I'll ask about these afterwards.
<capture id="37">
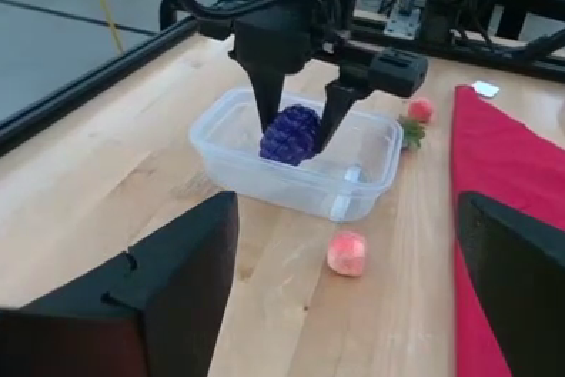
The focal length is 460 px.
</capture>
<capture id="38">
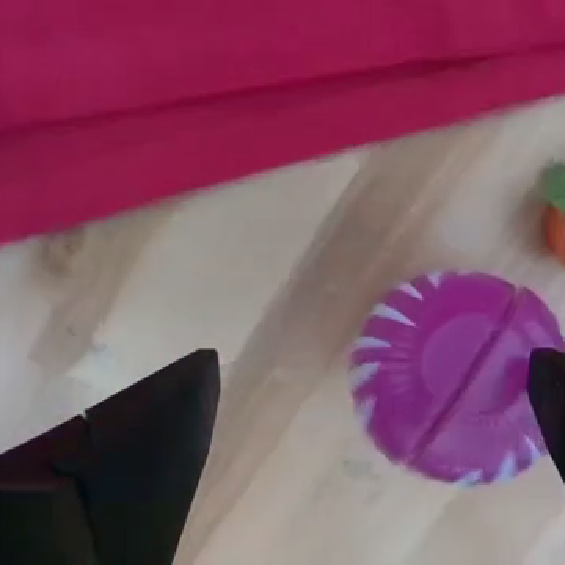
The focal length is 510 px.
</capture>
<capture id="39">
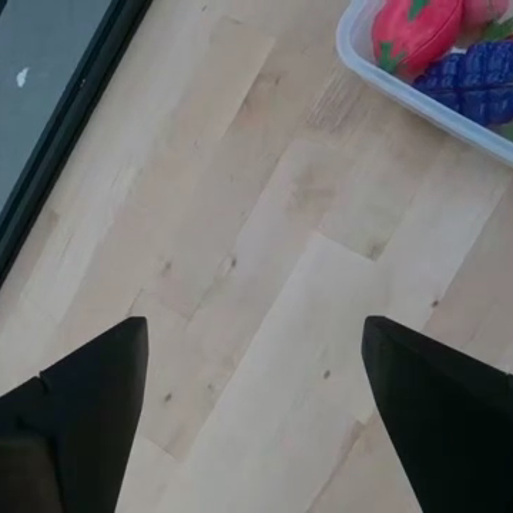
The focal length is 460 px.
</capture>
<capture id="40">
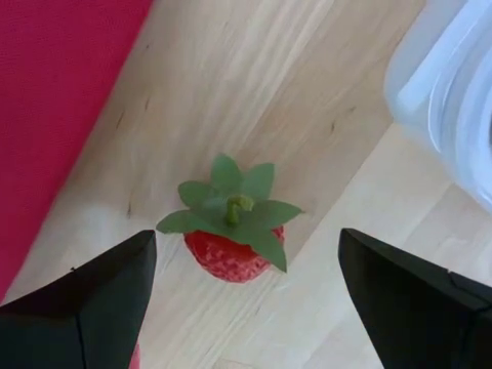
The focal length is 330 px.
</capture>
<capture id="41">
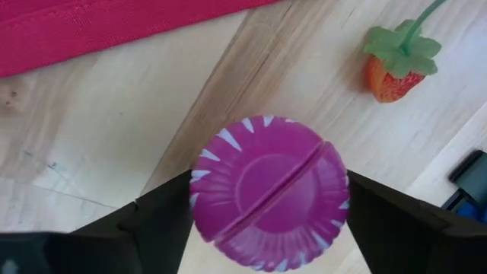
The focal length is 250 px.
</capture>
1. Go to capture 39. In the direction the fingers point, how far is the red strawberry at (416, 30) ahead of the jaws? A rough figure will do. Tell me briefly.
21 cm.
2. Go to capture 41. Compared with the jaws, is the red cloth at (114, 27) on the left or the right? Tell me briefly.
My answer: left.
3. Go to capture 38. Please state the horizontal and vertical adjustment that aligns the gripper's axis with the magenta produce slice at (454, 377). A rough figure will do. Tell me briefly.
Just 2 cm to the right and 0 cm down.
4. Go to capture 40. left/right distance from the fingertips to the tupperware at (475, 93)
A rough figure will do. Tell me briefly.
About 4 cm to the right.
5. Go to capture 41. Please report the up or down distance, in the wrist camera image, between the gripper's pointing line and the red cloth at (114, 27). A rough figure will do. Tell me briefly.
Looks like 6 cm up.
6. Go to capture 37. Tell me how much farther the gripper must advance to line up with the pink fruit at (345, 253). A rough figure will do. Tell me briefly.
Close to 18 cm.
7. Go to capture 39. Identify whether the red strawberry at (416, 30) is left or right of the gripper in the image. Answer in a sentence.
Pretty sure it's right.
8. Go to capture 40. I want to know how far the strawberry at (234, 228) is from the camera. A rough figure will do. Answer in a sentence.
The camera is 10 cm from the strawberry at (234, 228).
